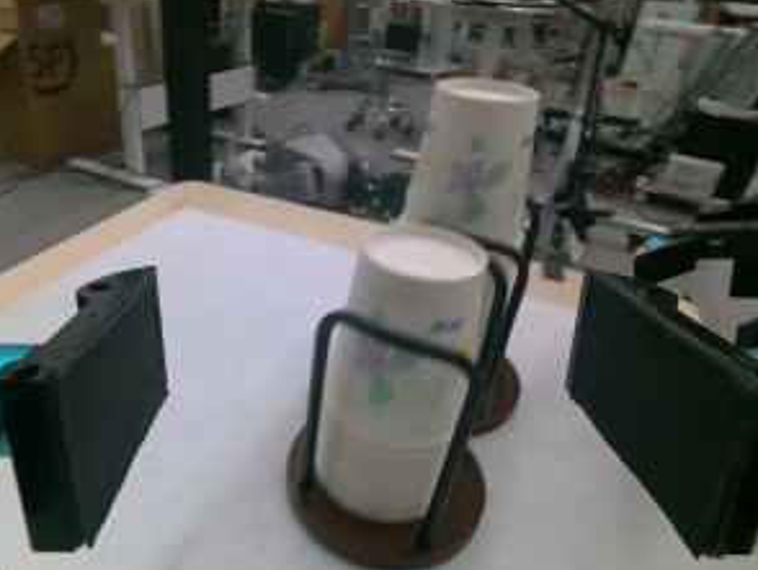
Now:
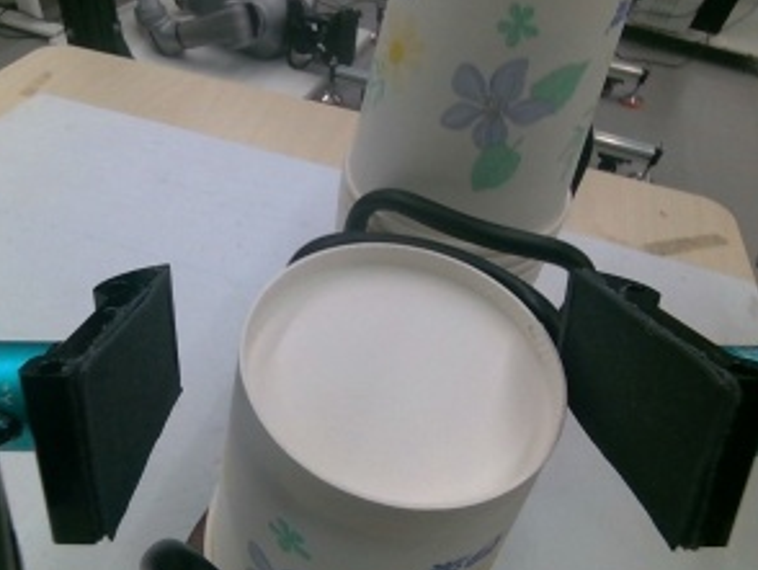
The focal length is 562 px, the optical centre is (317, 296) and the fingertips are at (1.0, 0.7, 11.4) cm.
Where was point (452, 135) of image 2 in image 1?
[452, 194]
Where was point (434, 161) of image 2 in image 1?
[445, 207]
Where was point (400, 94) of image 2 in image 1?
[428, 177]
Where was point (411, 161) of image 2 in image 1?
[434, 208]
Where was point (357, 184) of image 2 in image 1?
[408, 223]
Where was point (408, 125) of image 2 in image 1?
[432, 191]
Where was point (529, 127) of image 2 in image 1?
[488, 191]
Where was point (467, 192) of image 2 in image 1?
[462, 222]
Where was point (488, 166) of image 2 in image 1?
[470, 209]
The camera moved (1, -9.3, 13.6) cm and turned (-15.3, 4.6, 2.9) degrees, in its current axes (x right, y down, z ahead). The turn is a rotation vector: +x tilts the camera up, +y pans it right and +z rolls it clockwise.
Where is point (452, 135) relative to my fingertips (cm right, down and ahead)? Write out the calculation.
Match in image 1: (452, 194)
Lens distortion: small
Without the rotation = (452, 194) rotated by (15.3, -4.6, -2.9) degrees = (405, 24)
Disparity in y = 24 - 135 = -111 px
Pixels from centre = 24 - 296 = -272 px
Depth = (focal length * move down - pixels from centre * move ahead) / disparity = (562 * (-9.3) - (-272) * 13.6) / (-111) = (-5226.6 - (-3699.2)) / (-111) = -1527.4 / (-111) = 13.8 cm
Right of the camera = (x - centre x) * depth / focal length = (452 - 317) * 13.8 / 562 = 3.3 cm
Down from the camera = (y - centre y) * depth / focal length = (135 - 296) * 13.8 / 562 = -4.0 cm
From the fingertips = (right, down, depth) - fingertips = (3.3, -4.0, 13.8) - (1.0, 0.7, 11.4) = (2.3, -4.7, 2.4) cm
Would the fingertips close on that exact spot? no
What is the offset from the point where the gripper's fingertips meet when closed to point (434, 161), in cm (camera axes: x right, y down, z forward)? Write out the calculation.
Match in image 1: (445, 207)
Lens distortion: small
Without the rotation = (445, 207) rotated by (15.3, -4.6, -2.9) degrees = (398, 39)
Disparity in y = 39 - 161 = -122 px
Pixels from centre = 39 - 296 = -257 px
Depth = (focal length * move down - pixels from centre * move ahead) / disparity = (562 * (-9.3) - (-257) * 13.6) / (-122) = (-5226.6 - (-3495.2)) / (-122) = -1731.4 / (-122) = 14.2 cm
Right of the camera = (x - centre x) * depth / focal length = (434 - 317) * 14.2 / 562 = 3.0 cm
Down from the camera = (y - centre y) * depth / focal length = (161 - 296) * 14.2 / 562 = -3.4 cm
From the fingertips = (right, down, depth) - fingertips = (3.0, -3.4, 14.2) - (1.0, 0.7, 11.4) = (2.0, -4.1, 2.8) cm
Would the fingertips close on that exact spot? no
